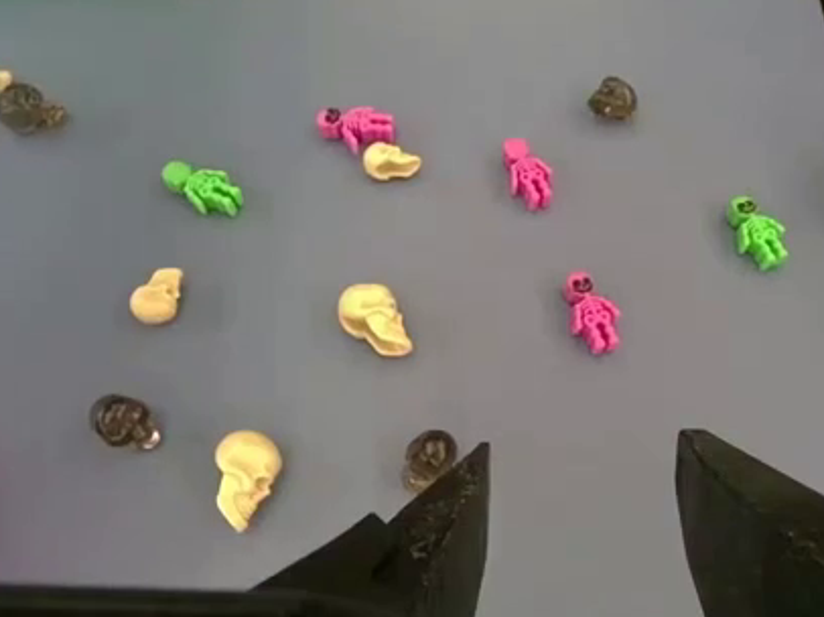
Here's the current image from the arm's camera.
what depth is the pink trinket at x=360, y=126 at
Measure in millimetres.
I'd say 297mm.

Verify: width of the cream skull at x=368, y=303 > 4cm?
Nope

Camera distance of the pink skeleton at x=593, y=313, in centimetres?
Its depth is about 26.5cm.

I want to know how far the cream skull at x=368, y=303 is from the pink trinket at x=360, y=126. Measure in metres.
roughly 0.095m

